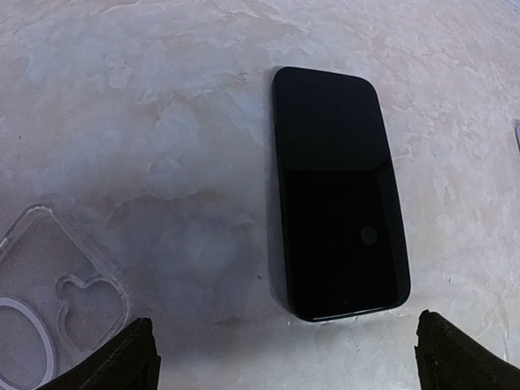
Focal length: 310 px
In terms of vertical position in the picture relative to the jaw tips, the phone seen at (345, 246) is further up.
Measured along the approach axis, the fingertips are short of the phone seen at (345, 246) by 6.8 cm.
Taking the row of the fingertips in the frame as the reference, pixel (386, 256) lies above it.
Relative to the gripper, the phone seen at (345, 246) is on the right.
